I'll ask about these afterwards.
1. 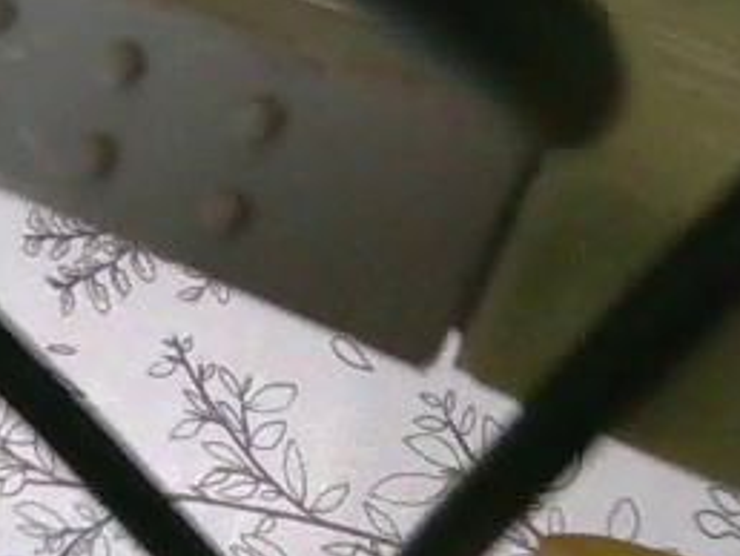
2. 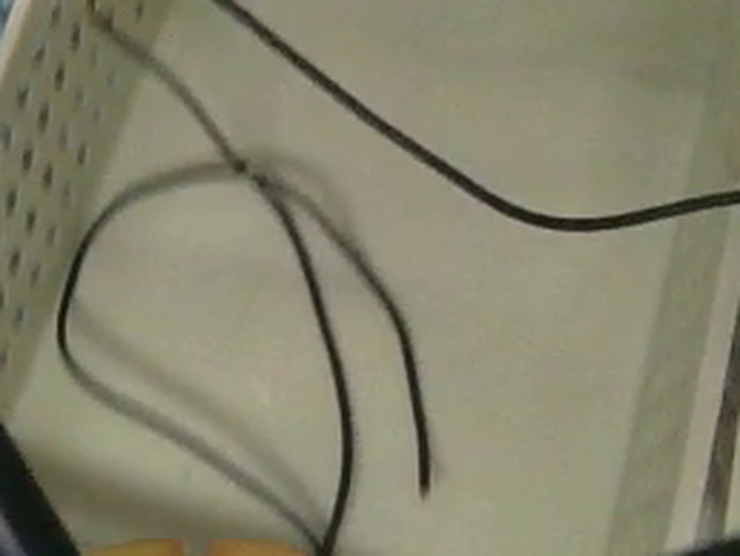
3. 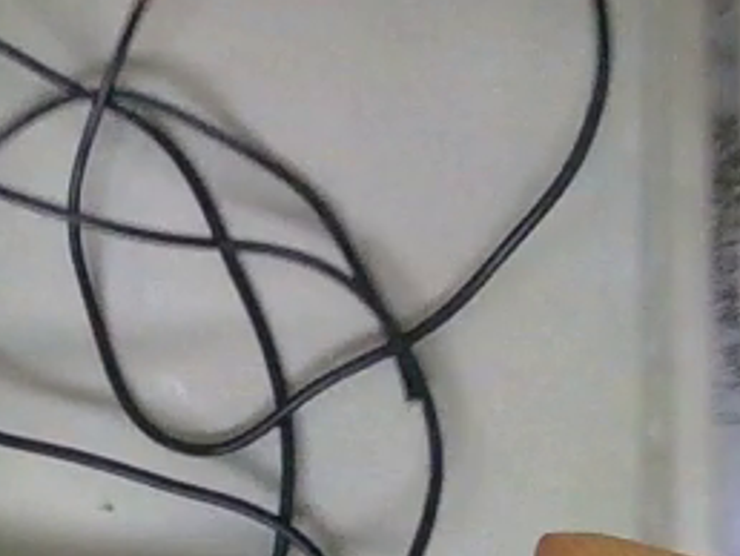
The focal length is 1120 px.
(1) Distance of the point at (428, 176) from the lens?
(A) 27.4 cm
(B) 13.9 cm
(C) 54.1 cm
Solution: A
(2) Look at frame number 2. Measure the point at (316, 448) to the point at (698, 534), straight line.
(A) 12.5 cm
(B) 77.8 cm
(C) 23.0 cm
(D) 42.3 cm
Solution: A
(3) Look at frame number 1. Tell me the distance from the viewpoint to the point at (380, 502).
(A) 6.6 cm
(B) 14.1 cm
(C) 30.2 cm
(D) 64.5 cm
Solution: B
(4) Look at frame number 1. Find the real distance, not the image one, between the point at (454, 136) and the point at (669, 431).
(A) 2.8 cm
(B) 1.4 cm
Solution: B
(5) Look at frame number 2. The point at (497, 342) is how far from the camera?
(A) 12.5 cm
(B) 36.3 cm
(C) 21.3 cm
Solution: B
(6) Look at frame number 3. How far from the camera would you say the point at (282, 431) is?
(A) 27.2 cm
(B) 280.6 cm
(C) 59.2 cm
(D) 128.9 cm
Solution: A
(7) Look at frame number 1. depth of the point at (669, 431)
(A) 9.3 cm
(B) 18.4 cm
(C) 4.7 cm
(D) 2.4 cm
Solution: C
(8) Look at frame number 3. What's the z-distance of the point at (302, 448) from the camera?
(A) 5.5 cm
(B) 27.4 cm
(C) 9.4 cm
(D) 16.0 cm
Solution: B
